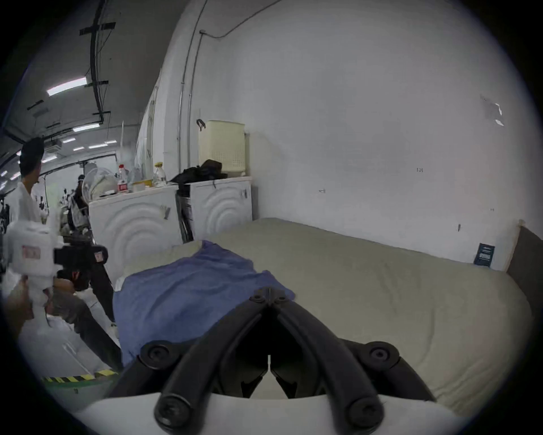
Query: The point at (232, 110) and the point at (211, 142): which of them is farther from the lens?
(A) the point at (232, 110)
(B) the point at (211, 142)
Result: A
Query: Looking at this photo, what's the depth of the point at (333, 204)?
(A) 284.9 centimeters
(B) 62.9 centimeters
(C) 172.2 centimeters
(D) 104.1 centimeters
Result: D
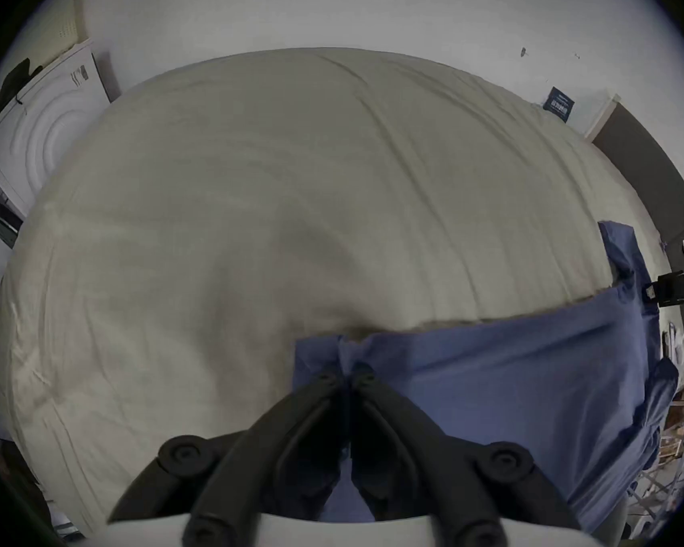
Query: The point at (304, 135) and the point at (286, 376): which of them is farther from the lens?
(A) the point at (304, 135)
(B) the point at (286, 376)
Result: A
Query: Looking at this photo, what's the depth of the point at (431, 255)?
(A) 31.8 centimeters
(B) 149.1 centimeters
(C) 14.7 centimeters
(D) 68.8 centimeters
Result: C
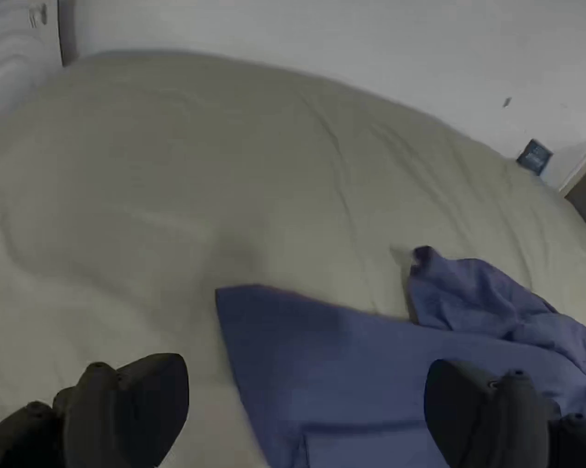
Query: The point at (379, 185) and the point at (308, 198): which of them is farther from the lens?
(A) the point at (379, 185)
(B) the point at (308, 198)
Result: A
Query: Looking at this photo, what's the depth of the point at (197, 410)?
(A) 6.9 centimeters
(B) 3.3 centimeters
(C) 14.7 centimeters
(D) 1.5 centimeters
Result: C
